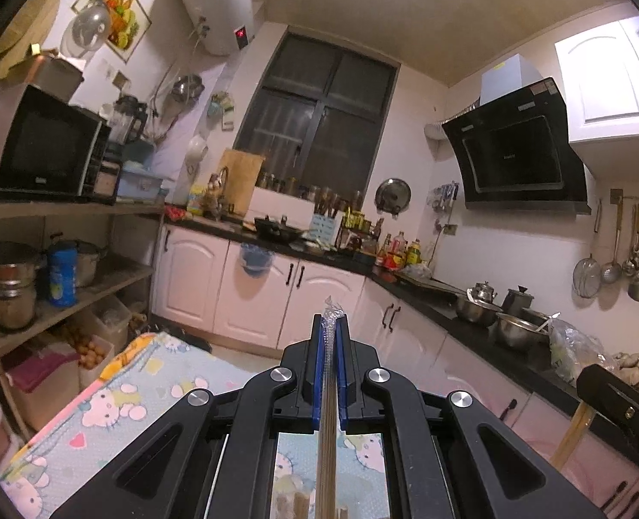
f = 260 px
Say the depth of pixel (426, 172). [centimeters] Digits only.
210.7
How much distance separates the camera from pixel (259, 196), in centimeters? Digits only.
197.3
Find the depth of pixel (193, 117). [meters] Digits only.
1.506
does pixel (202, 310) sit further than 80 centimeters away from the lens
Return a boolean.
true
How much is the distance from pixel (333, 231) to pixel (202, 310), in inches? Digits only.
44.8
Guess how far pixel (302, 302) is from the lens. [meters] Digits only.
1.563
